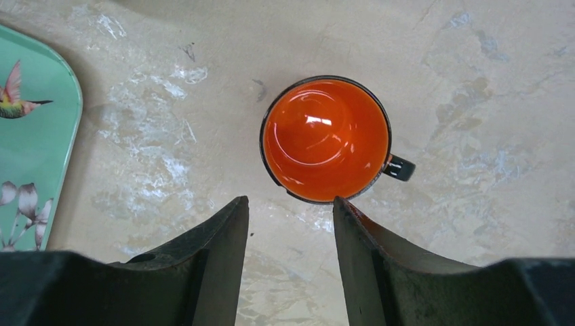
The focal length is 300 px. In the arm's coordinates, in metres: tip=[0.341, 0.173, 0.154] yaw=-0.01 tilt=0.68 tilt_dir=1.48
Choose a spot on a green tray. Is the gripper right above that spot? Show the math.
Green tray: at (41, 94)
Spot straight below the gripper: (284, 194)
Offset right in the picture ≈ -0.210 m
Offset up in the picture ≈ 0.073 m
Picture right, in the arm's axes = (cos(yaw), sin(yaw)) = (cos(-0.01), sin(-0.01)) = (1.000, -0.010)
Picture up, in the arm's axes = (-sin(yaw), cos(yaw)) = (0.010, 1.000)
Move = offset right · picture right + offset up · picture up = -0.210 · (1.000, -0.010) + 0.073 · (0.010, 1.000) = (-0.209, 0.075) m
New position = tip + move = (0.341, 0.173) + (-0.209, 0.075) = (0.132, 0.248) m
Distance to move = √((-0.209)² + 0.075²) = 0.222 m
Lined up (within 0.02 m)? 0.222 ≥ 0.02, so no
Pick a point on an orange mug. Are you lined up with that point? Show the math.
Orange mug: at (326, 130)
Spot straight below the gripper: (284, 194)
Offset right in the picture ≈ 0.043 m
Offset up in the picture ≈ 0.042 m
Picture right, in the arm's axes = (cos(yaw), sin(yaw)) = (cos(-0.01), sin(-0.01)) = (1.000, -0.010)
Picture up, in the arm's axes = (-sin(yaw), cos(yaw)) = (0.010, 1.000)
Move = offset right · picture right + offset up · picture up = 0.043 · (1.000, -0.010) + 0.042 · (0.010, 1.000) = (0.043, 0.042) m
New position = tip + move = (0.341, 0.173) + (0.043, 0.042) = (0.384, 0.215) m
Distance to move = √(0.043² + 0.042²) = 0.060 m
Lined up (within 0.02 m)? 0.060 ≥ 0.02, so no
